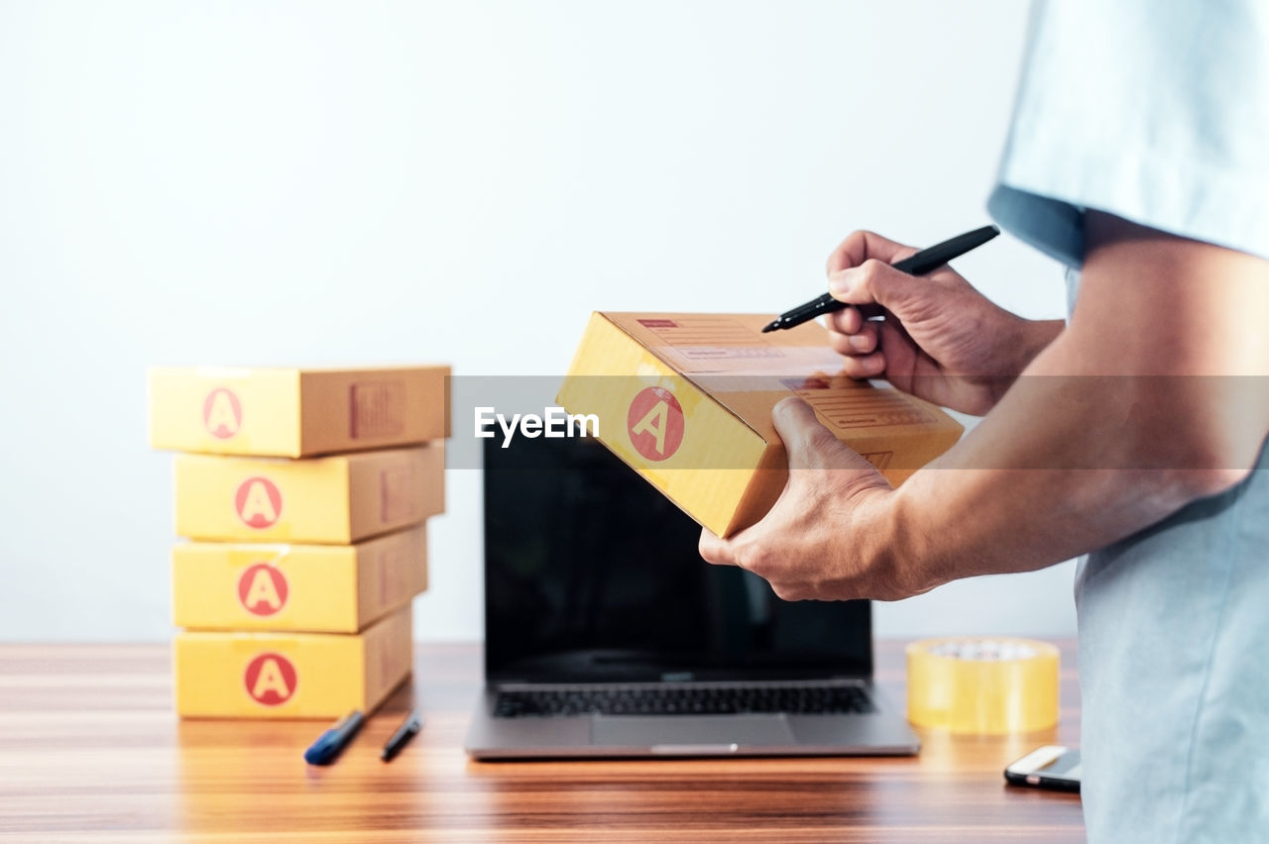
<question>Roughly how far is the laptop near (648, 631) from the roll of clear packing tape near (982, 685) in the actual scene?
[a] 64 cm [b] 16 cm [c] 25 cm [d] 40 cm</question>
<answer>c</answer>
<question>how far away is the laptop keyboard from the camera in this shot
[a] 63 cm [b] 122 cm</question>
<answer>b</answer>
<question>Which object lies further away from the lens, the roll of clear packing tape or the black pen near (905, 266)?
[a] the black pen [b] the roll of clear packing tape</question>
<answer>b</answer>
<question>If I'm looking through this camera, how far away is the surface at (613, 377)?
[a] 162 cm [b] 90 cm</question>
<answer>b</answer>
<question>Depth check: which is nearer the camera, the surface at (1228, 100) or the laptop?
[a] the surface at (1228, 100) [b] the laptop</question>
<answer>a</answer>
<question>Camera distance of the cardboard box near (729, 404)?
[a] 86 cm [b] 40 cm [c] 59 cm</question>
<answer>a</answer>
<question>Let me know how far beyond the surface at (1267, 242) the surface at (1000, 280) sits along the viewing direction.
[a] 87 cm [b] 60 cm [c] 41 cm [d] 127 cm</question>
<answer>a</answer>
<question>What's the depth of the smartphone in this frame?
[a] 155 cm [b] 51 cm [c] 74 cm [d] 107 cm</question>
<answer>d</answer>
